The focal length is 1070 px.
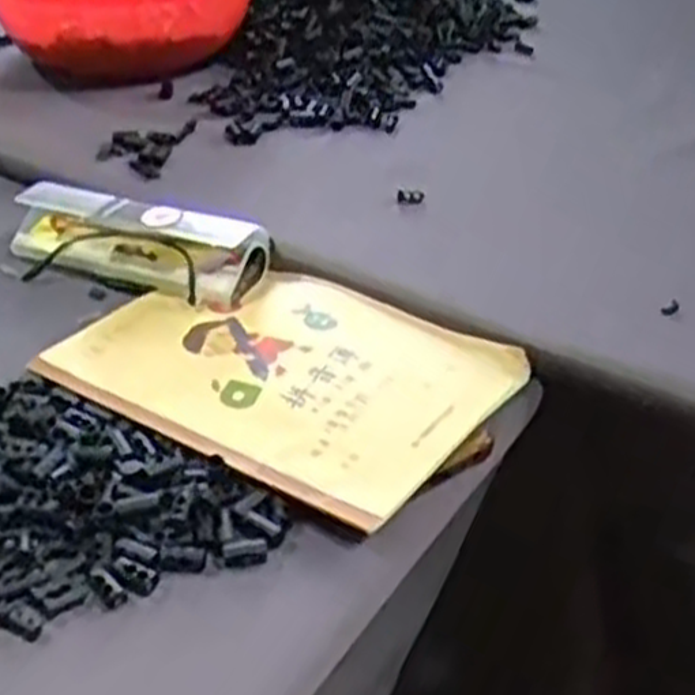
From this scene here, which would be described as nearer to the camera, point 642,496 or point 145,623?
point 145,623

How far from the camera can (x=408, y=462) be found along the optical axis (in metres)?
0.476

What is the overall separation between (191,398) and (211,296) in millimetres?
89

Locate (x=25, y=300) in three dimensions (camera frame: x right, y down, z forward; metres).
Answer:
(-0.183, -0.027, 0.610)

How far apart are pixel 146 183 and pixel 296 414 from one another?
250 millimetres

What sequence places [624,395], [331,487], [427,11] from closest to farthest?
1. [331,487]
2. [624,395]
3. [427,11]

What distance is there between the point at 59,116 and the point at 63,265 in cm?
19.0

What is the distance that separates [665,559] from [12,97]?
0.559m

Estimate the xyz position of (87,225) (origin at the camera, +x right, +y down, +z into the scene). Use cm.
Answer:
(-15.6, -7.3, 64.5)

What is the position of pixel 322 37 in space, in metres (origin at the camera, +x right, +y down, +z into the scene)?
(-0.020, -0.243, 0.829)

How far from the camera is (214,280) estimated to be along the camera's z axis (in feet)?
1.950

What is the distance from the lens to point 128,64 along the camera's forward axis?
797mm

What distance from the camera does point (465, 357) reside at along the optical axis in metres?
0.536

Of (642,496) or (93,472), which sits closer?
(93,472)

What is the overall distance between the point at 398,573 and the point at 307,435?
3.42 inches

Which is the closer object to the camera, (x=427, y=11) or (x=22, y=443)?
(x=22, y=443)

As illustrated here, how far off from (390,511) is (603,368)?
0.140 m

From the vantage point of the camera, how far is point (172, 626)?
1.379 feet

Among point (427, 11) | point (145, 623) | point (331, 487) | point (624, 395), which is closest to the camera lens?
point (145, 623)

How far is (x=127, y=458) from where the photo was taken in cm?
48.6

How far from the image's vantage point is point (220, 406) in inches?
20.25

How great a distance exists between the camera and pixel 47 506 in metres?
0.456

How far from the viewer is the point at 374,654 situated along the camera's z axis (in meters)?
0.685
